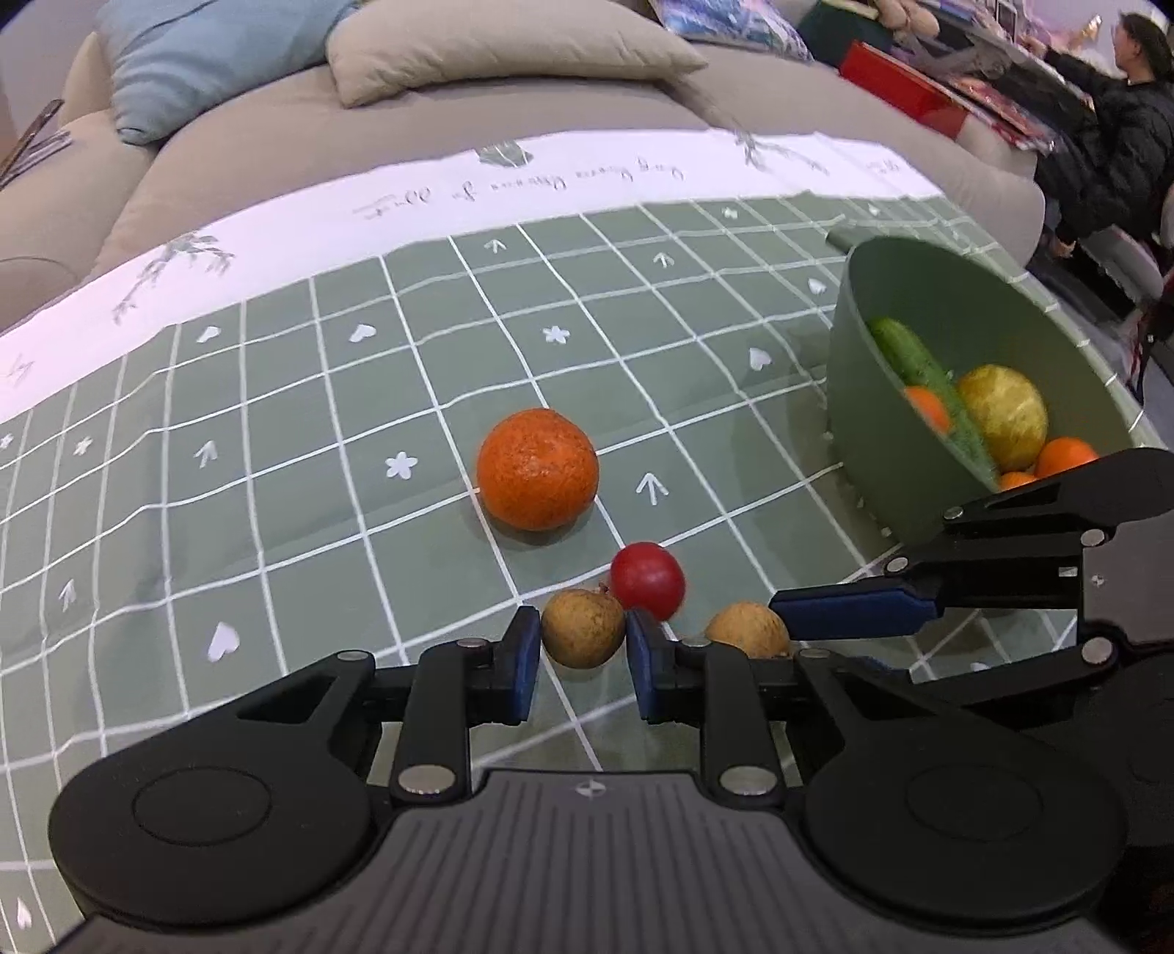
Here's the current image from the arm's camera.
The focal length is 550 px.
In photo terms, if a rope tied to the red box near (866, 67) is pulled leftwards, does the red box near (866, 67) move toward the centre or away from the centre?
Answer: toward the centre
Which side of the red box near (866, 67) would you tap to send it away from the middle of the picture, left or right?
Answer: left
